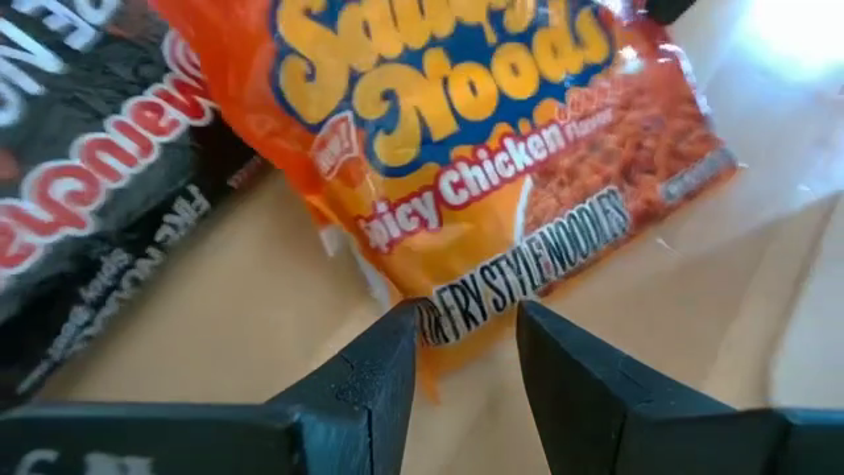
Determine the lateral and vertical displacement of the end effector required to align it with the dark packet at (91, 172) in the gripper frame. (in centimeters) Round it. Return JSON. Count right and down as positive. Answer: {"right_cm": -9, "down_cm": -4}
